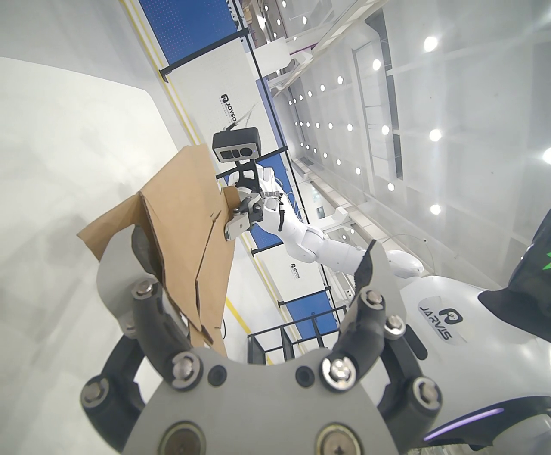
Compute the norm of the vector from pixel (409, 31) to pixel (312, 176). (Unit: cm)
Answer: Looks like 377.0 centimeters.
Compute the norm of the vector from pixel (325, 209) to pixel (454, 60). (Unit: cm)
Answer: Looks like 408.9 centimeters.
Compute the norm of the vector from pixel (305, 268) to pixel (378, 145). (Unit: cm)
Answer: Looks like 333.5 centimeters.
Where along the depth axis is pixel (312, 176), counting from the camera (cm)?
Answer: Its depth is about 627.9 centimeters.
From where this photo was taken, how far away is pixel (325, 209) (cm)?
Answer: The depth is 615.9 centimeters.
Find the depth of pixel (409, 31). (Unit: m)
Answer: I'd estimate 2.867 meters.
